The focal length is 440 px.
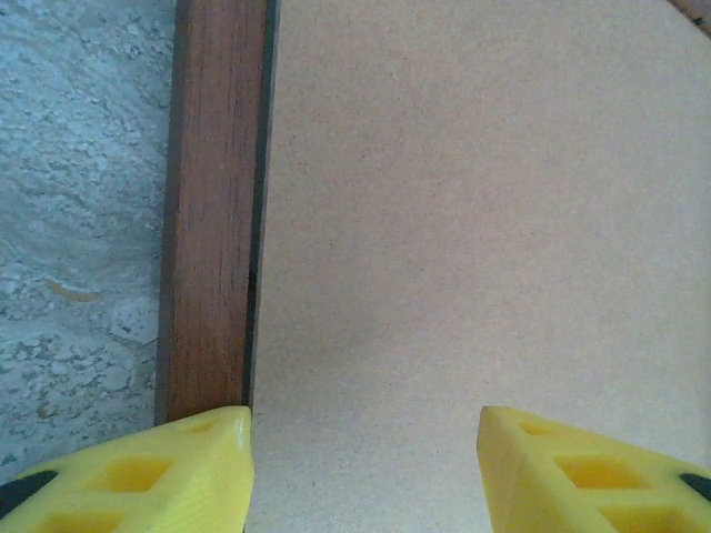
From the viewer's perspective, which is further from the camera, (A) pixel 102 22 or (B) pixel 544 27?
(B) pixel 544 27

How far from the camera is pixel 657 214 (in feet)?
0.692

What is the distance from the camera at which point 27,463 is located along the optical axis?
0.281 ft

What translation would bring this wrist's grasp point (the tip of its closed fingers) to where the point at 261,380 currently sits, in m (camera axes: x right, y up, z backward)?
(-0.027, 0.006, -0.018)

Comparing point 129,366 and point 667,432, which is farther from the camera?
point 667,432

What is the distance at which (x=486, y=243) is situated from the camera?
5.88 inches

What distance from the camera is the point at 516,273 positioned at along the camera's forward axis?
0.159 metres

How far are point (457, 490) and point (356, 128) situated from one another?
0.126 metres

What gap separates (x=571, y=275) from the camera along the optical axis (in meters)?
0.177

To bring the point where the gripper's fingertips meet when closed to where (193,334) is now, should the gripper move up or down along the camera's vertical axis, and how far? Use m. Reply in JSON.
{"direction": "up", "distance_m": 0.021}

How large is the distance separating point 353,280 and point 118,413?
0.212 feet

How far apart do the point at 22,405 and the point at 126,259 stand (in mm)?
34

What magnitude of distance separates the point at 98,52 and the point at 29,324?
55mm

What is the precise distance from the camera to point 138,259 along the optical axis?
9.3 centimetres

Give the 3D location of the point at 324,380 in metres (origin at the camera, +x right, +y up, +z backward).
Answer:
(-0.010, -0.031, -0.120)

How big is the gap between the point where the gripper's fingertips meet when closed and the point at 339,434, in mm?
35

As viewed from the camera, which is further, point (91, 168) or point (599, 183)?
point (599, 183)

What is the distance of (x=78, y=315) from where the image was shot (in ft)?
0.289

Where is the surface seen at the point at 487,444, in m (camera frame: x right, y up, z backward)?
(0.025, -0.036, -0.087)

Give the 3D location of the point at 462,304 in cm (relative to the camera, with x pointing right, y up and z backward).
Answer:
(3.4, -1.3, -14.6)

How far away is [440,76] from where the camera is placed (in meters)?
0.133

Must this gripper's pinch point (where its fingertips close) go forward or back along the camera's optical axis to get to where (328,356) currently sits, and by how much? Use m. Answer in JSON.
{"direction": "forward", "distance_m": 0.027}

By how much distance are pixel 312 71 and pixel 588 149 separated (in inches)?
4.88

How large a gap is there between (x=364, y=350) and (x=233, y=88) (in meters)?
0.076

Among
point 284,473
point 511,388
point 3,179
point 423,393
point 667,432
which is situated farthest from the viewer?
point 667,432

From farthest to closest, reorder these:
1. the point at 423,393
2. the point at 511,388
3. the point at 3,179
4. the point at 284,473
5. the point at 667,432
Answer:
1. the point at 667,432
2. the point at 511,388
3. the point at 423,393
4. the point at 284,473
5. the point at 3,179

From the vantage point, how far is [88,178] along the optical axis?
0.285 ft
